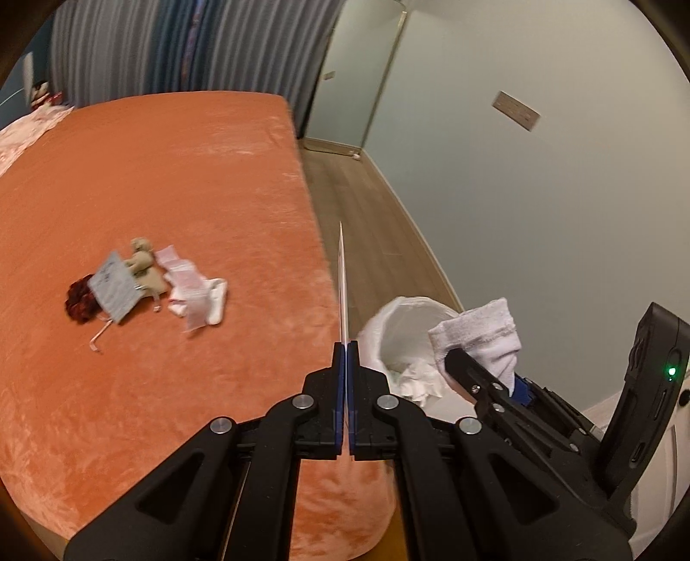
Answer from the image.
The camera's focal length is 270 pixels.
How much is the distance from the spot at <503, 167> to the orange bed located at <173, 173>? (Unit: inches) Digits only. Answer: 46.7
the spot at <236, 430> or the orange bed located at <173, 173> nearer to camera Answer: spot at <236, 430>
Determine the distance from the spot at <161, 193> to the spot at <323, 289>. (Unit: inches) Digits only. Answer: 17.1
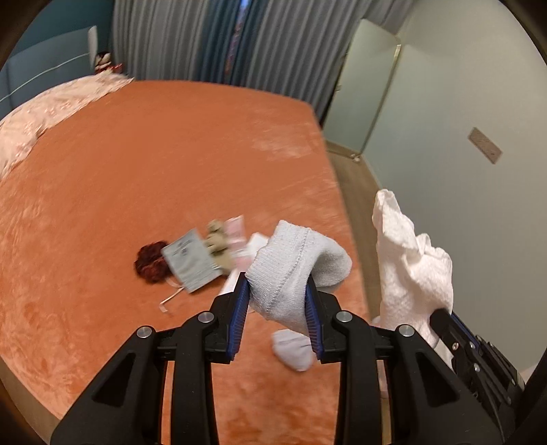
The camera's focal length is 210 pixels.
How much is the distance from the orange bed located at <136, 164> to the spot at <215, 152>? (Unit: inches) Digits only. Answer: 10.1
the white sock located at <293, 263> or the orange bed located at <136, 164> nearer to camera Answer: white sock
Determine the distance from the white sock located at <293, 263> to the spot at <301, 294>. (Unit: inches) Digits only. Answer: 0.7
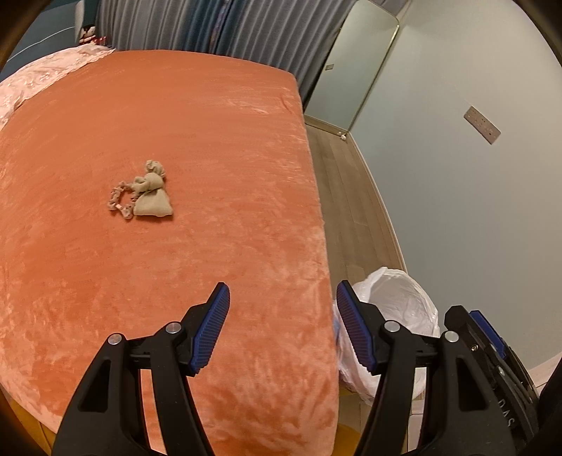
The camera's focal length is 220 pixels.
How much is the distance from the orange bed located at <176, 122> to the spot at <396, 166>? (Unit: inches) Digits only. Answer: 52.7
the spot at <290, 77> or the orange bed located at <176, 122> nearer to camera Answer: orange bed located at <176, 122>
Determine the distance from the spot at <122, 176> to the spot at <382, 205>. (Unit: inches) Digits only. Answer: 56.6
